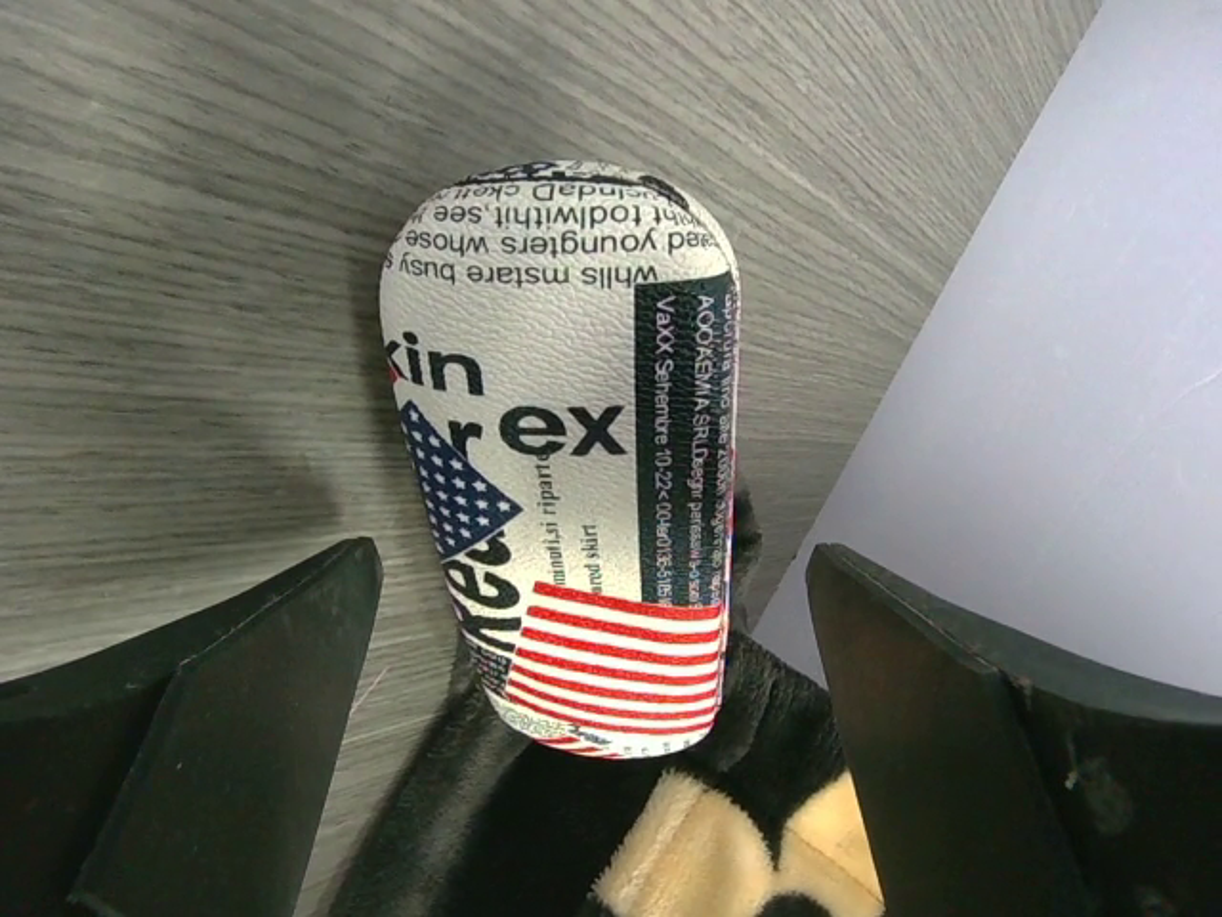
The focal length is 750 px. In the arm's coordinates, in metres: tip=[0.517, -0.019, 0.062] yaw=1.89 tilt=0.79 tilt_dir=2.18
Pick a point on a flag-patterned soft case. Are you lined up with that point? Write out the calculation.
Flag-patterned soft case: at (562, 295)
Spot straight below the gripper: (589, 557)
Error right in the image ≈ -0.003 m
Error up in the image ≈ 0.056 m
Image right, in the arm's axes = (cos(yaw), sin(yaw)) = (cos(1.89), sin(1.89)) = (-0.314, 0.949)
Image up, in the arm's axes = (-sin(yaw), cos(yaw)) = (-0.949, -0.314)
Move = error right · image right + error up · image up = -0.003 · (-0.314, 0.949) + 0.056 · (-0.949, -0.314) = (-0.052, -0.020) m
Goal = tip + move = (0.517, -0.019) + (-0.052, -0.020) = (0.465, -0.039) m
Distance to move = √((-0.052)² + (-0.020)²) = 0.056 m
Lined up (within 0.02 m)? 0.056 ≥ 0.02, so no
